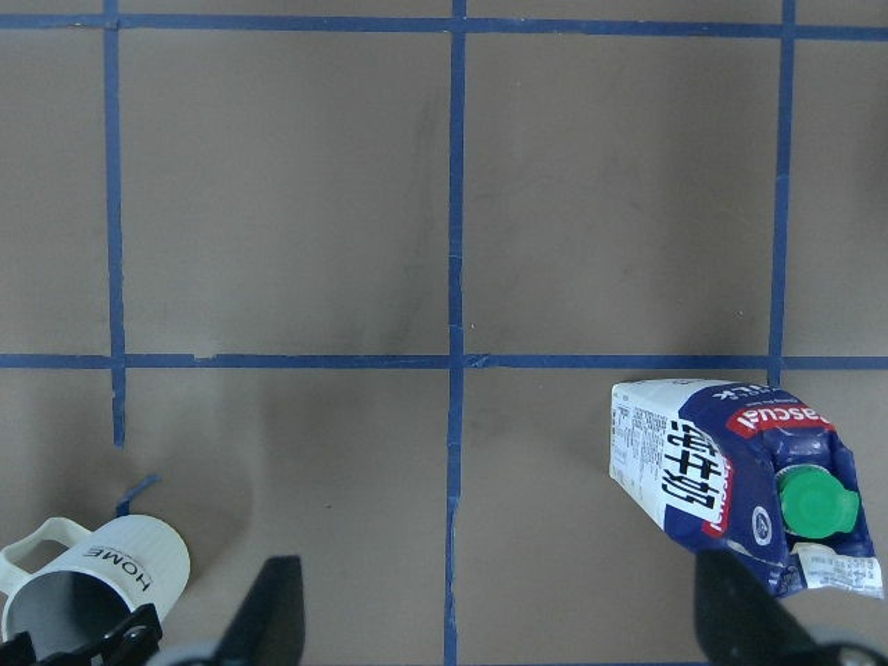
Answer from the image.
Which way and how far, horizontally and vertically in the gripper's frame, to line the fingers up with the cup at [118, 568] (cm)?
left: 22.0 cm, then down: 11.2 cm
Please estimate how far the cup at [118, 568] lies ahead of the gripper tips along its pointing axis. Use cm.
approximately 23.5 cm
